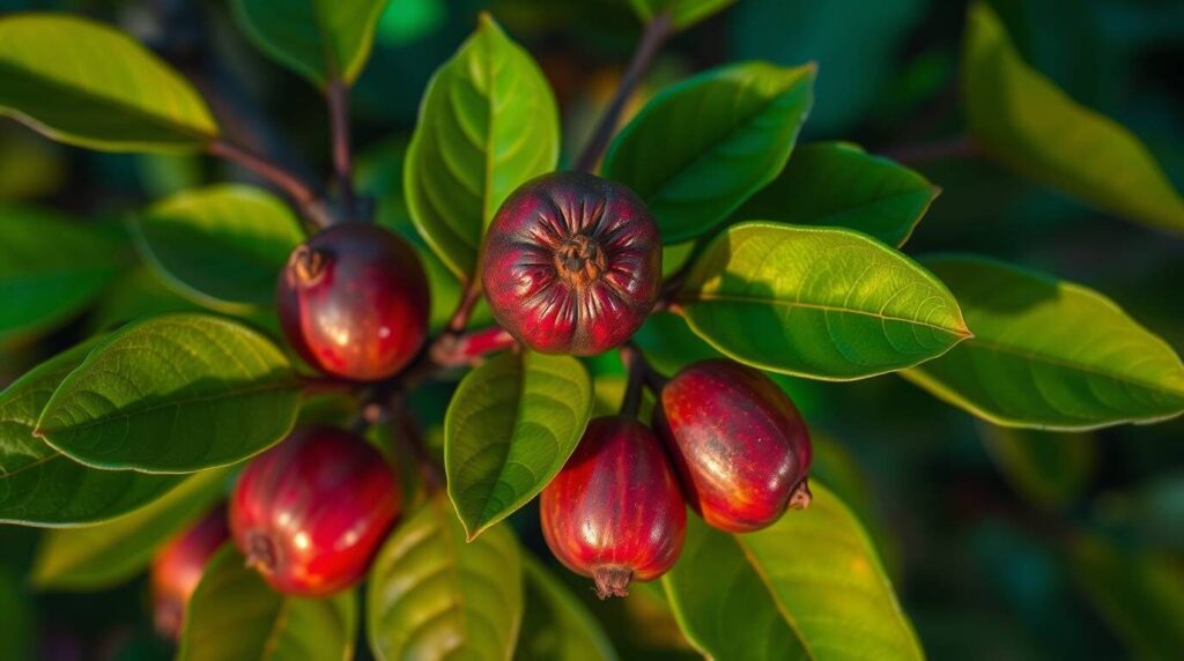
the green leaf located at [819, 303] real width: 1.2 in.
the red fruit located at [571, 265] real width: 1.4 in.
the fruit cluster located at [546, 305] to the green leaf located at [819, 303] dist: 2.2 in.
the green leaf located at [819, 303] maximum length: 2.2 in.
